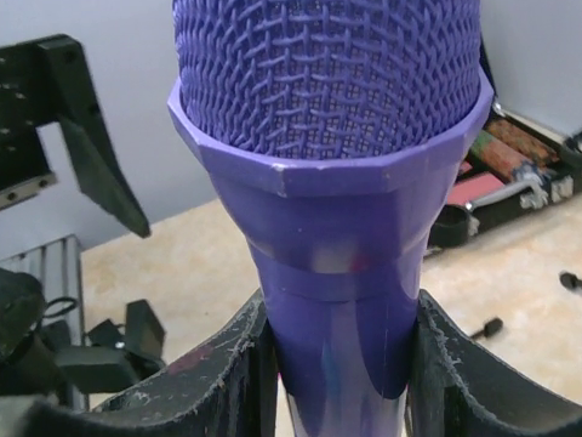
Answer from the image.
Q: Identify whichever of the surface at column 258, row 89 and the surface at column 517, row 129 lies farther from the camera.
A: surface at column 517, row 129
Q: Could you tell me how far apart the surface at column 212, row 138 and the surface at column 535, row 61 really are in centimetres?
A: 84.7
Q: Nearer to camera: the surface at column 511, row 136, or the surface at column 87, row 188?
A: surface at column 87, row 188
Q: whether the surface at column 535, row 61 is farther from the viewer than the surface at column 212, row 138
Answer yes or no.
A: yes
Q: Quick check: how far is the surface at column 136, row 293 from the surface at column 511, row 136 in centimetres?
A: 54.0
